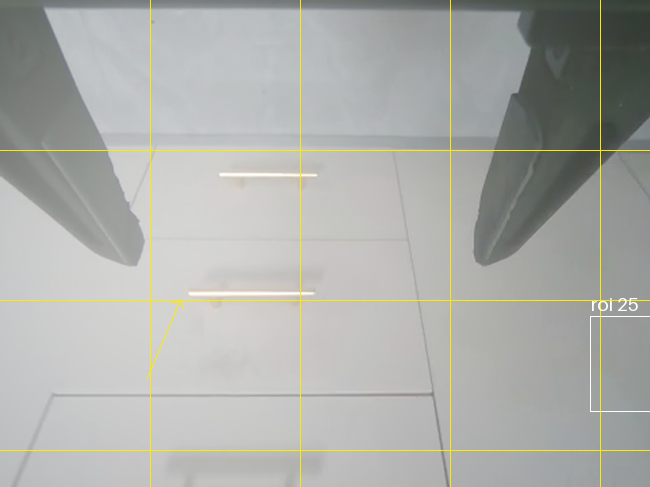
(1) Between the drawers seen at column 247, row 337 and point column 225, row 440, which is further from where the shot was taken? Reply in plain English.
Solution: It would be the drawers seen at column 247, row 337.
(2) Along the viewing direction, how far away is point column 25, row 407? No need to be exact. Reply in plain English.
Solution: It's roughly 0.44 m from the lens.
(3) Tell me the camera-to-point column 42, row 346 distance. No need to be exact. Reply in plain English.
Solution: The camera is 0.49 m from point column 42, row 346.
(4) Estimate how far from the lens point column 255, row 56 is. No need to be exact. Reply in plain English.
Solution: Depth: 0.72 m.
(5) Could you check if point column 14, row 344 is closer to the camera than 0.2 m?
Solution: no
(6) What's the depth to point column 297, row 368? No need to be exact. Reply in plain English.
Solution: The depth is 0.47 m.
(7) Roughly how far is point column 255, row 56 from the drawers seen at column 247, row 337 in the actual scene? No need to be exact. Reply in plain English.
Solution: Roughly 0.47 m in a straight line.
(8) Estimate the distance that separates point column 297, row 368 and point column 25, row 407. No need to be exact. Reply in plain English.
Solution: Close to 0.27 m.
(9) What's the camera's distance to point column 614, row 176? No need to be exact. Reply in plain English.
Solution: 0.70 m, roughly.
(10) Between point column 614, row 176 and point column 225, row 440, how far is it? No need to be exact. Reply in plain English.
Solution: About 0.70 m apart.
